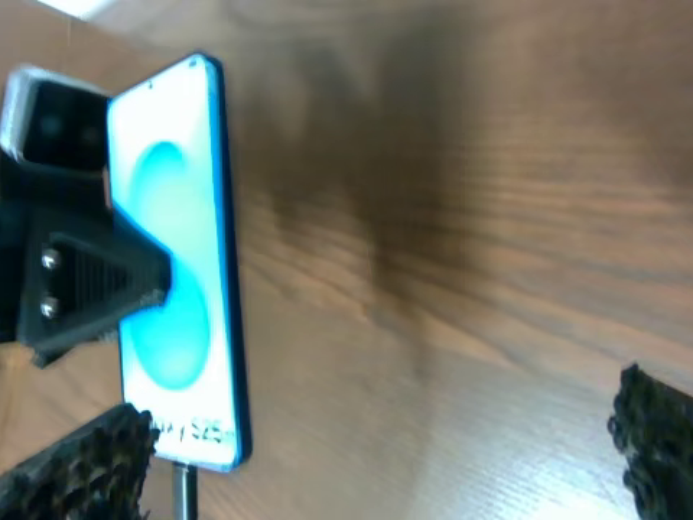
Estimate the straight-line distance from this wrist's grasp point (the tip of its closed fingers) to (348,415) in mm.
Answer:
196

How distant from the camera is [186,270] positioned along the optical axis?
0.594ft

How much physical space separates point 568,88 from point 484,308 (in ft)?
0.36

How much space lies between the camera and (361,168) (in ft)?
0.96

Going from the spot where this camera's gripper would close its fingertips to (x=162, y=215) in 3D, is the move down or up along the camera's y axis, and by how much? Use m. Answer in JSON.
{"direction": "up", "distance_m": 0.052}

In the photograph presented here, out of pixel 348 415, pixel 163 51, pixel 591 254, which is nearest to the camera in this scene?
pixel 591 254

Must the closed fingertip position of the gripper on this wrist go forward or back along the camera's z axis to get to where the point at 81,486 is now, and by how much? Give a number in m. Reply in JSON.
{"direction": "back", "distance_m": 0.020}

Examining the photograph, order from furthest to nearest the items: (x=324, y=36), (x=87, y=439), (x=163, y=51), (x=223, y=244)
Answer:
(x=163, y=51)
(x=324, y=36)
(x=223, y=244)
(x=87, y=439)

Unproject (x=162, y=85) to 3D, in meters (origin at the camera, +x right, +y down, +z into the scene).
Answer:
(-0.074, -0.070, 0.190)

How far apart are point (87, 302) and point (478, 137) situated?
0.20 m

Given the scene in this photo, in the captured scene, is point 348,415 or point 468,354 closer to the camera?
point 468,354

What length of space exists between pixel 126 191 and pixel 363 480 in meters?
0.20

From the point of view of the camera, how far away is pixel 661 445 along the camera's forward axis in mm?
75

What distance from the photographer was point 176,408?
0.614ft

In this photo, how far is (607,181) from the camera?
0.635 ft

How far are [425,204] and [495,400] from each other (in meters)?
0.11

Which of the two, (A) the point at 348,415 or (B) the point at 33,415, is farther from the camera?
(B) the point at 33,415

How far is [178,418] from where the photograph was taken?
18.6cm

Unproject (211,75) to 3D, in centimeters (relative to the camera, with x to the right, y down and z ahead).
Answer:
(-5.0, -6.9, 17.7)

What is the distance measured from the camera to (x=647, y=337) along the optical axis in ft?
0.58

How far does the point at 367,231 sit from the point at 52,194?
0.16 metres

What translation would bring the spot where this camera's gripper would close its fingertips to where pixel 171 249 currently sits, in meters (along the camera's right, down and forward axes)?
(-0.072, -0.039, 0.092)

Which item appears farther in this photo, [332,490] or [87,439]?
[332,490]

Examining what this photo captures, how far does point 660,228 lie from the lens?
0.584 feet

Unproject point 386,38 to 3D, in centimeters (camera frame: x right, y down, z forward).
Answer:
(2.5, -13.8, 29.0)

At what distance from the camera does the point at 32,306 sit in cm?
21.0
